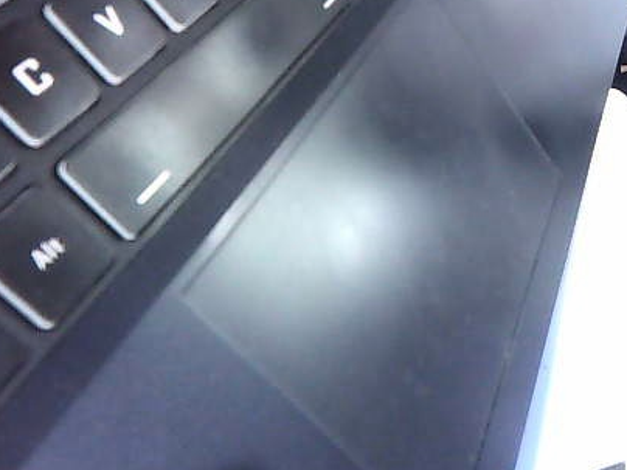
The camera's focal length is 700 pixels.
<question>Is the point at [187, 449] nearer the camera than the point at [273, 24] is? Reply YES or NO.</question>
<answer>YES</answer>
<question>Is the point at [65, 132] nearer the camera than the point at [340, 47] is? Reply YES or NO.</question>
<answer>YES</answer>
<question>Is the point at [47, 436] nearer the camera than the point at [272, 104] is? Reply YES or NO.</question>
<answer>YES</answer>
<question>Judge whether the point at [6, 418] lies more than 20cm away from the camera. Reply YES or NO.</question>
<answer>NO</answer>
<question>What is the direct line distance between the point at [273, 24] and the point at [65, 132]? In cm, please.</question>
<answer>Roughly 4.8cm.</answer>
